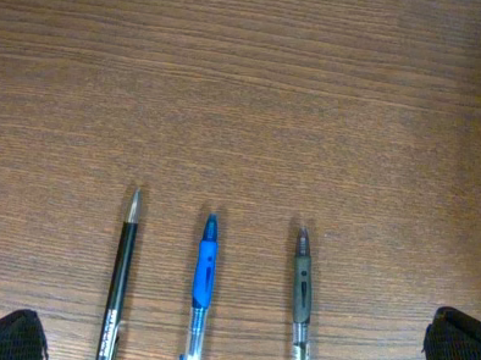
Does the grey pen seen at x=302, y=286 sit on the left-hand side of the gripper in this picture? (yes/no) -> No
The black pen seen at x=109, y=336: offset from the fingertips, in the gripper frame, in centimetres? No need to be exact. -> 8 centimetres left, then 11 centimetres down, then 11 centimetres forward
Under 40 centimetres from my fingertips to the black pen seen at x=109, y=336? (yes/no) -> Yes
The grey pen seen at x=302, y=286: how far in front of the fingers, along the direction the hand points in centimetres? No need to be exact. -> 12 centimetres
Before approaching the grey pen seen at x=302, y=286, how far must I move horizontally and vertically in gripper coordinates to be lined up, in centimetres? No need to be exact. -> 4 centimetres right, then 9 centimetres down
